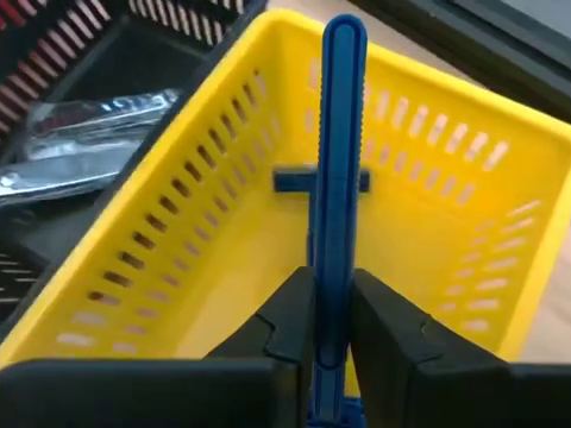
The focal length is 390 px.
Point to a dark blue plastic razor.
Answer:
(338, 155)

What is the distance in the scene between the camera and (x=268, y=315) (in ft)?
0.245

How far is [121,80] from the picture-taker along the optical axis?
19.6cm

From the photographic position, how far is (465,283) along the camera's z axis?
0.130 meters

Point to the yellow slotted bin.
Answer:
(518,142)

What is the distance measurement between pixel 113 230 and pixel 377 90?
95 mm

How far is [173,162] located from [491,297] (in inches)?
4.05

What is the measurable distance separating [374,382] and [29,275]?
142 mm

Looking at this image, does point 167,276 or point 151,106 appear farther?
point 151,106

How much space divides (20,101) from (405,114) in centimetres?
17.4

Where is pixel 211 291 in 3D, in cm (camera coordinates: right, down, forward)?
(-2.9, 3.1, 15.4)

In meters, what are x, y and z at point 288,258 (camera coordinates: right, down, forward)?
(0.001, 0.018, 0.157)

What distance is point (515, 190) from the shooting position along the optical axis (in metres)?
0.122

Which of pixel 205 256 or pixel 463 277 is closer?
pixel 463 277

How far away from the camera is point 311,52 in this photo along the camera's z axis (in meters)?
0.133

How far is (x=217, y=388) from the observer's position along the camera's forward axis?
0.034m

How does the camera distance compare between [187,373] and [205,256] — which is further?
[205,256]

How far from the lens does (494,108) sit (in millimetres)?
112

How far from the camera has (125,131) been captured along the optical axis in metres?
0.175
